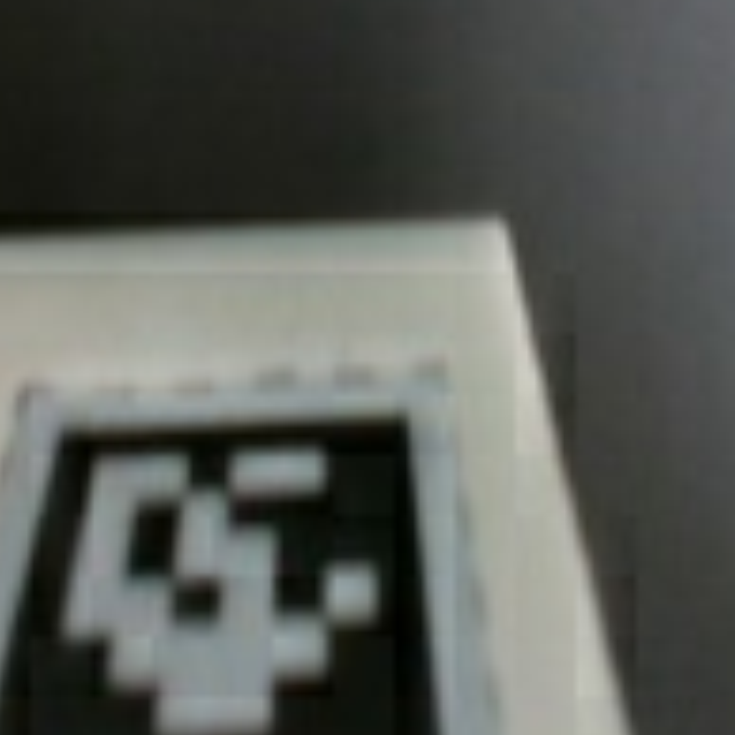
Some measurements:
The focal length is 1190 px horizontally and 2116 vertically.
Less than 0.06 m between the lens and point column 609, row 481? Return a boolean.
False

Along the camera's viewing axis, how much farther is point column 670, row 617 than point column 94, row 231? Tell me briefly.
Something like 0.021 m.

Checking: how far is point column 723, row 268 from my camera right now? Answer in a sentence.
The depth is 0.138 m.

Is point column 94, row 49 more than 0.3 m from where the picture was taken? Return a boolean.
False

